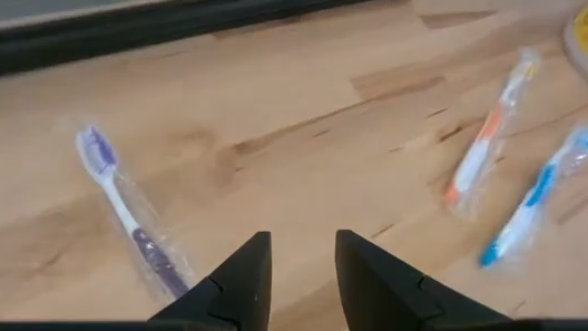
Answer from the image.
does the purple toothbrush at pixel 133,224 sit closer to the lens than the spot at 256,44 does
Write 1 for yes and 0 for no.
1
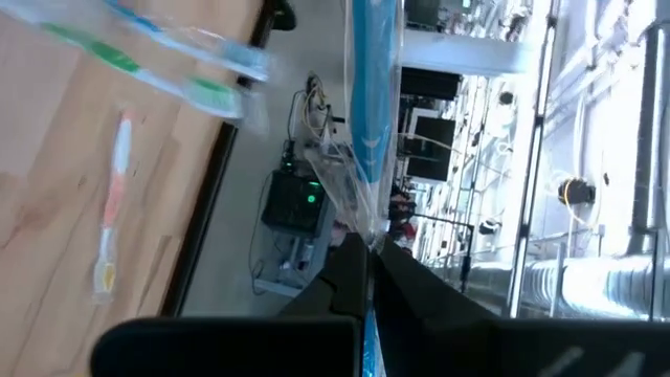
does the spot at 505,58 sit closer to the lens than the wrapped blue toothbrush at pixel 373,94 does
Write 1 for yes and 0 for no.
0
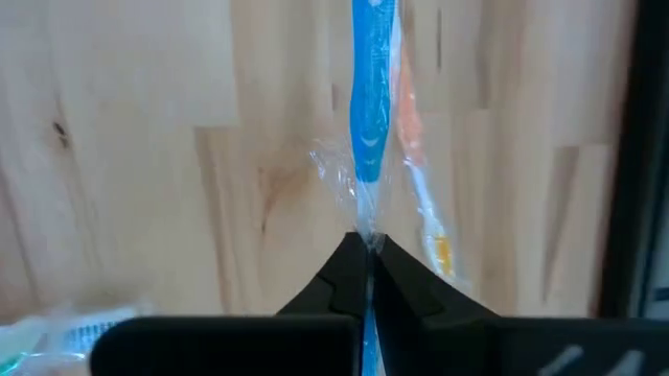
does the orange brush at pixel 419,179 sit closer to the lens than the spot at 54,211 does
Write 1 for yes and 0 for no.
0
